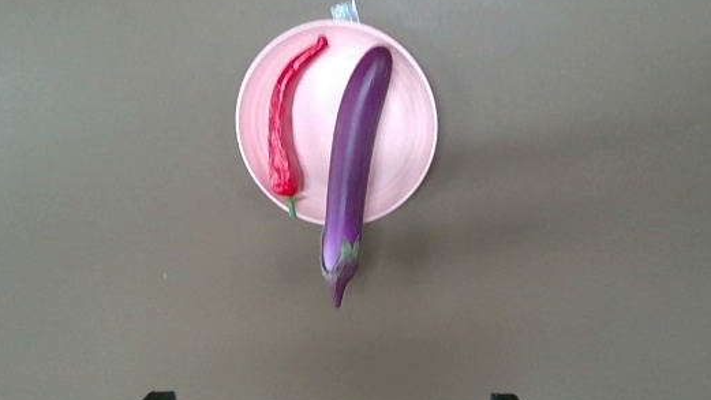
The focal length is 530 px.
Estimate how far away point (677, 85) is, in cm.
48.7
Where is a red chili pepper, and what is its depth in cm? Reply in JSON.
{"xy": [287, 172], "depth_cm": 52.6}
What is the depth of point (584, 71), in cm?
49.2
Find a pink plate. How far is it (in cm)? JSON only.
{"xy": [408, 123], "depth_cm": 51.9}
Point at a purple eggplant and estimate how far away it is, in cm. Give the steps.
Position in the image: (359, 111)
Edges: (330, 286), (372, 48)
Apparent span = sqrt((372 - 330)^2 + (286 - 48)^2) = 242 px
Physical span ≈ 23.2 cm
Distance = focal length * physical span / apparent span = 530 * 23.2 / 242 = 50.8 cm
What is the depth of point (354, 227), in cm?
51.3
